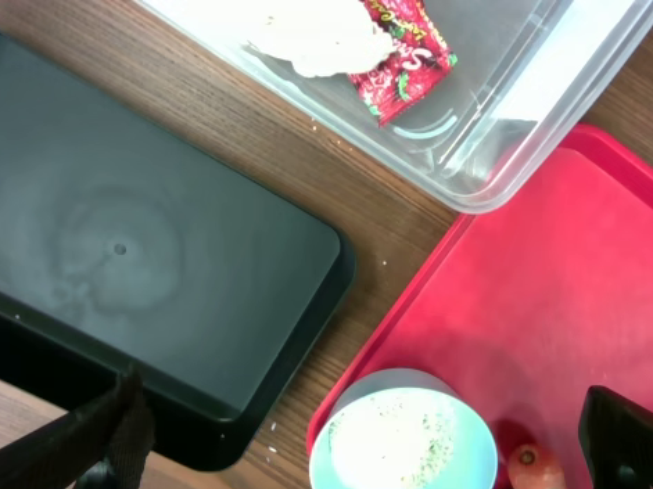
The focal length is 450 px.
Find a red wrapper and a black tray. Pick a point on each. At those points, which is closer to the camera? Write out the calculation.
Red wrapper: pixel (397, 83), depth ≈ 25.5 cm
Black tray: pixel (117, 258), depth ≈ 29.3 cm
Comparison: 25.5 < 29.3
Closer: red wrapper
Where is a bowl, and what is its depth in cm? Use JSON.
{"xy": [406, 389], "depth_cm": 28.3}
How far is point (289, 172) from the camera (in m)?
0.285
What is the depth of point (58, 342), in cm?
30.3
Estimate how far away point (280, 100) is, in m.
0.274
